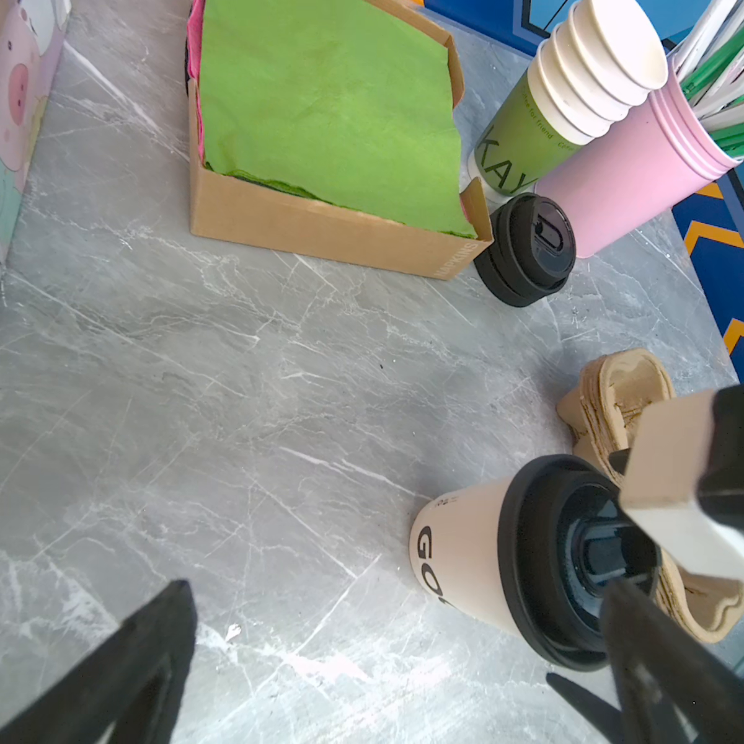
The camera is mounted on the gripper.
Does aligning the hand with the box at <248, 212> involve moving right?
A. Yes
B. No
B
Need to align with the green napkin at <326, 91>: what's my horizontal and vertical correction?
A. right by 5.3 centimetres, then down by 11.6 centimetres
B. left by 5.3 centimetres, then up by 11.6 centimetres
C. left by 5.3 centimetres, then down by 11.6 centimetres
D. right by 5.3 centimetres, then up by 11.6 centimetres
B
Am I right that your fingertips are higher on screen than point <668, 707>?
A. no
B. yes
B
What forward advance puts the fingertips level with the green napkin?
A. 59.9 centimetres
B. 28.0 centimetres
B
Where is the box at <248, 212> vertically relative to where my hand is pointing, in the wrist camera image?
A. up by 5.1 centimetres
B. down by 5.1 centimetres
A
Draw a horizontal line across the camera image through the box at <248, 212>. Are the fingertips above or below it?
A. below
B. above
A
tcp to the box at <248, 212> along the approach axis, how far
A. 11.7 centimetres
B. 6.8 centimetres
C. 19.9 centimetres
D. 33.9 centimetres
C
